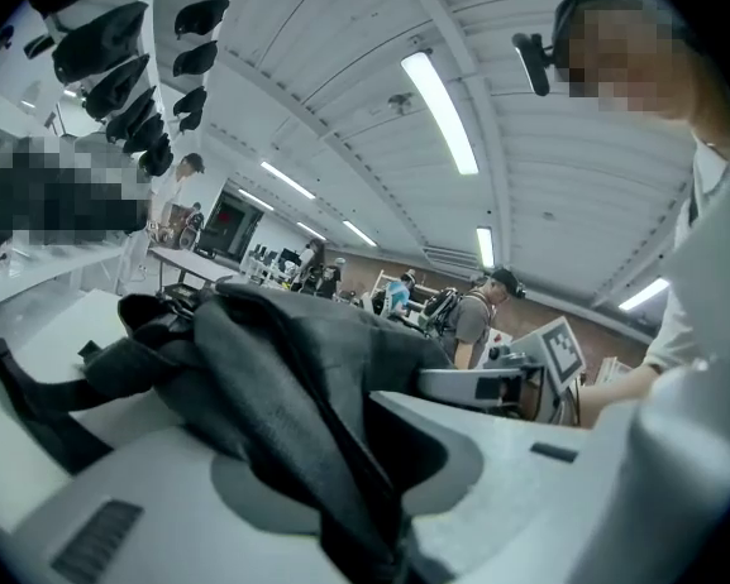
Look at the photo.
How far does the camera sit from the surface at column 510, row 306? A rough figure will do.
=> 366 cm
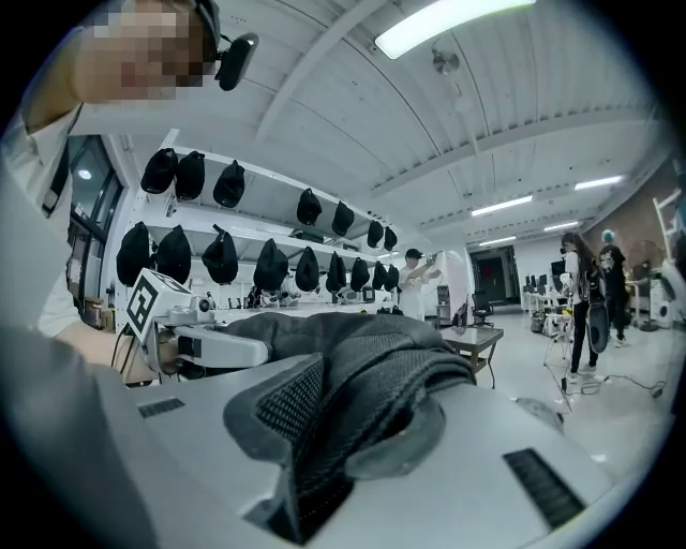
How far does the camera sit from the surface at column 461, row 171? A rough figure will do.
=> 193 cm
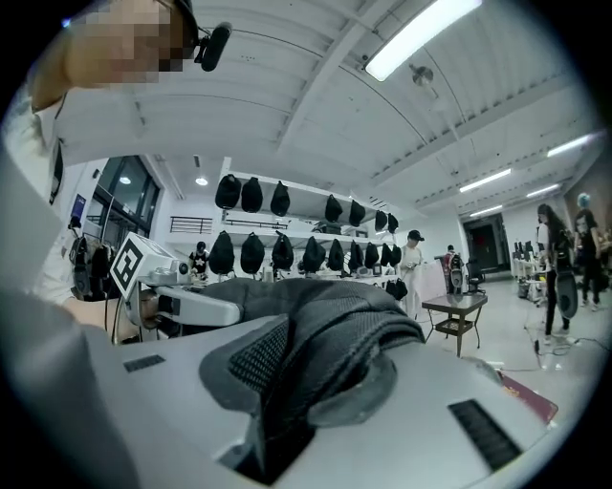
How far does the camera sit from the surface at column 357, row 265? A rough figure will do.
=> 123 cm
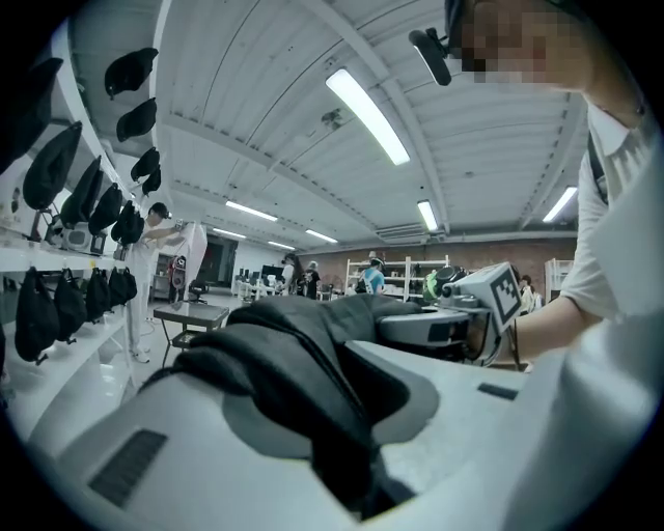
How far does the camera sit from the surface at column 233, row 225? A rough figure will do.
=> 441 cm
